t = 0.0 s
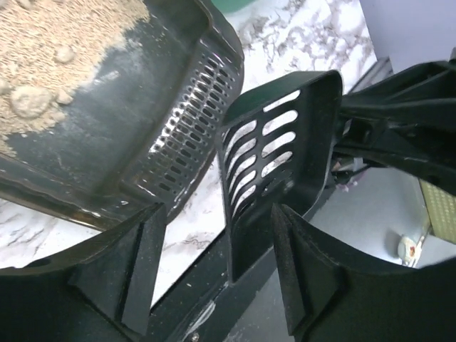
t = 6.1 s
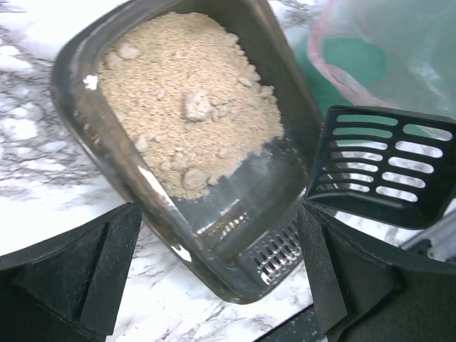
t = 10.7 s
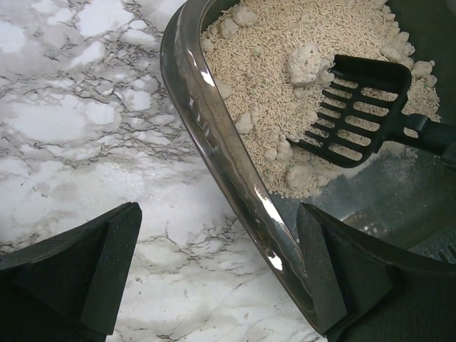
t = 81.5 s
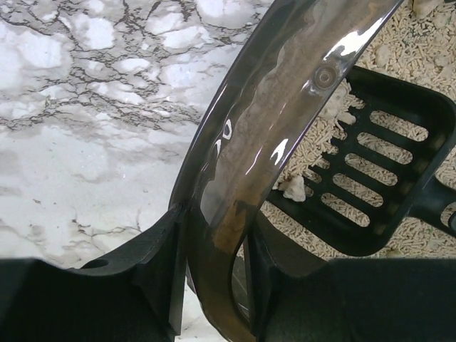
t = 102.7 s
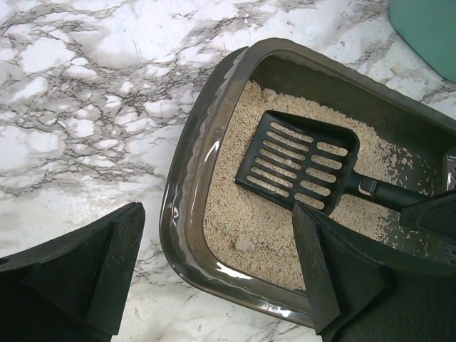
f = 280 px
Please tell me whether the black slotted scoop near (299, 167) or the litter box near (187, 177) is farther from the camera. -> the black slotted scoop
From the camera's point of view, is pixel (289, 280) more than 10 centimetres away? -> yes
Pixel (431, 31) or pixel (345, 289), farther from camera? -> pixel (431, 31)
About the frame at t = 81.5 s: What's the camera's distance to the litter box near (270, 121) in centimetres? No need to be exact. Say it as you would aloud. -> nine centimetres
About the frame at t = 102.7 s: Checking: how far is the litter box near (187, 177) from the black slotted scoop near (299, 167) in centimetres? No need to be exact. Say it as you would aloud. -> fifteen centimetres
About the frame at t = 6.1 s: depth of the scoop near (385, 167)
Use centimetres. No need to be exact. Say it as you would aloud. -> twenty-three centimetres
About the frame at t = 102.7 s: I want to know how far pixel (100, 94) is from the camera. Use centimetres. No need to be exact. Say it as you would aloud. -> thirty-two centimetres
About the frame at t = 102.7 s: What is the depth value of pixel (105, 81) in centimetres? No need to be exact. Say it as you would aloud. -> thirty-three centimetres
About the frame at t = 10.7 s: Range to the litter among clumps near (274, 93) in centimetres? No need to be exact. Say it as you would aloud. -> twenty-eight centimetres
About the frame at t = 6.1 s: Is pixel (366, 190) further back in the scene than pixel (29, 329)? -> yes
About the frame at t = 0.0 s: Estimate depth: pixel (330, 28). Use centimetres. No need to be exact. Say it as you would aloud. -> fifty-four centimetres
